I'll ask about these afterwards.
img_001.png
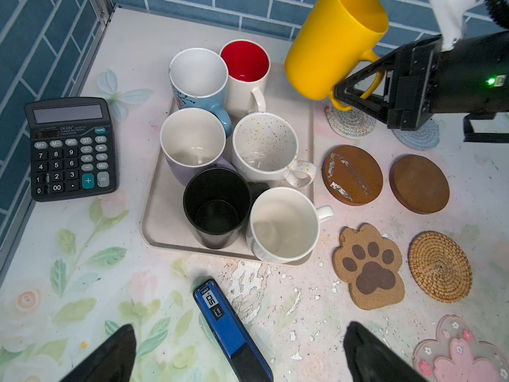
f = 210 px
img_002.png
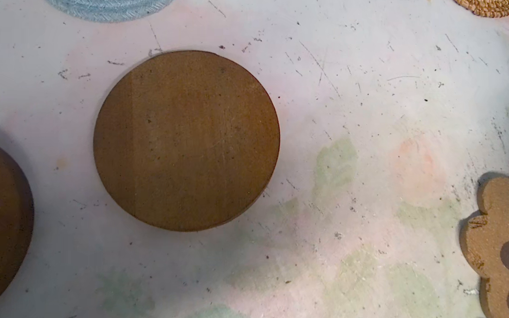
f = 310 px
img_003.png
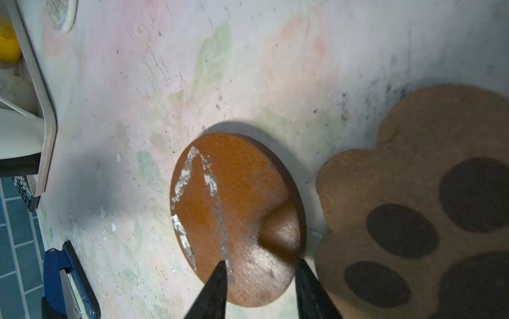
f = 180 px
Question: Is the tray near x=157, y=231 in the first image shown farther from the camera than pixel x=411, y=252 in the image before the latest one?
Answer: Yes

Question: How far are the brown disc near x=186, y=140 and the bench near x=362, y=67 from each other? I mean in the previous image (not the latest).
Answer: 13.5cm

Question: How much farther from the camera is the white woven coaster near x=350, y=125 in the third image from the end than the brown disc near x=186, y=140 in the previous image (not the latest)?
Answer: 25.1cm

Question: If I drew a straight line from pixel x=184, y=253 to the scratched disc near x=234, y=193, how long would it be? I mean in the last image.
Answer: 7.3cm

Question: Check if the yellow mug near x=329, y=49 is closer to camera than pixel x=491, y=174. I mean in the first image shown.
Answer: Yes

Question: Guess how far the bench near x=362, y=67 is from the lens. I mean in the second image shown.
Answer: 22.7cm

